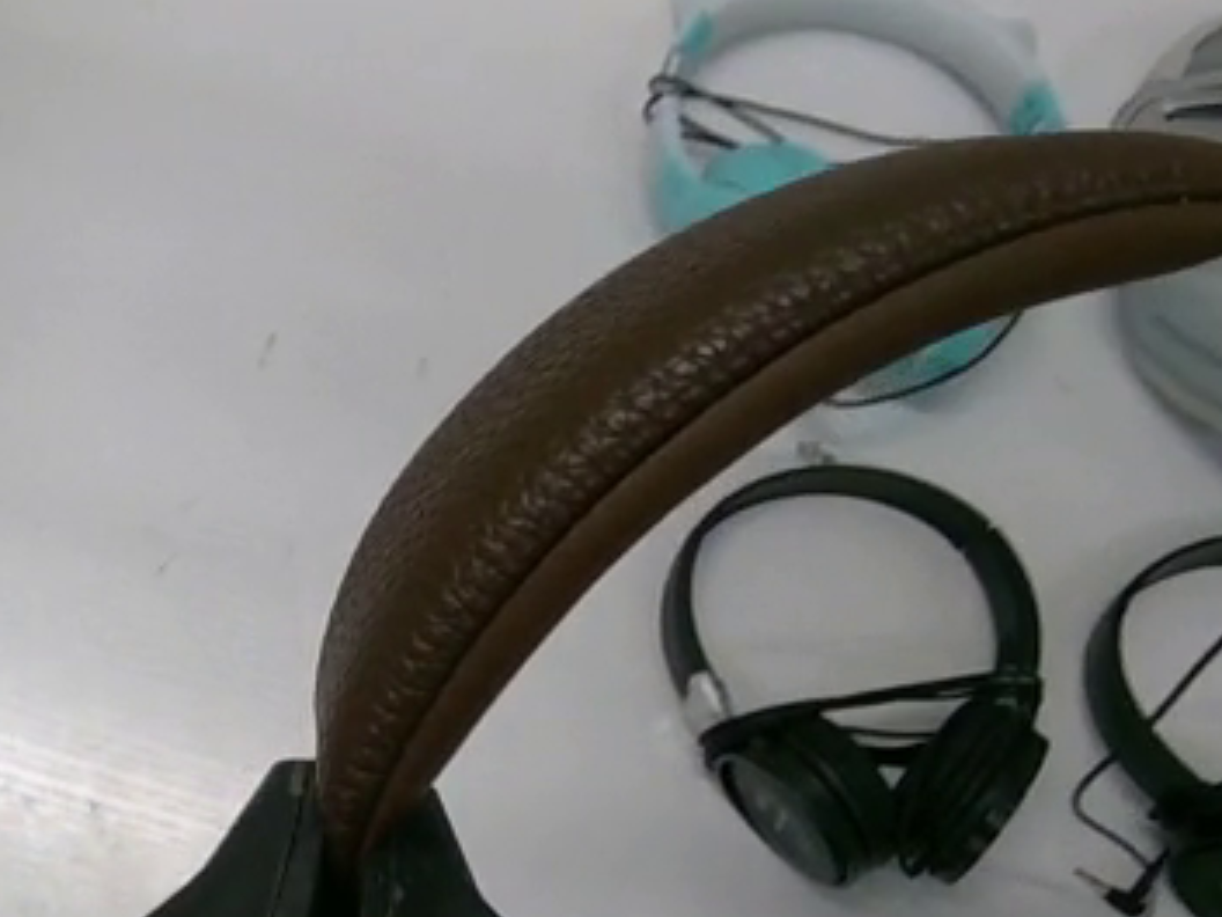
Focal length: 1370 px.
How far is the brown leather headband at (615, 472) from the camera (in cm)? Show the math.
Physical size: about 8.2 cm
Edges: (319, 670), (1129, 132)
Size in the image = sqrt((1129 - 319)^2 + (670 - 132)^2) = 972 px
Distance = focal length * physical size / size in the image = 1370 * 8.2 / 972 = 11.6 cm
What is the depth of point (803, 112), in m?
0.604
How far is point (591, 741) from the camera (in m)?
0.535
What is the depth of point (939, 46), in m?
0.605
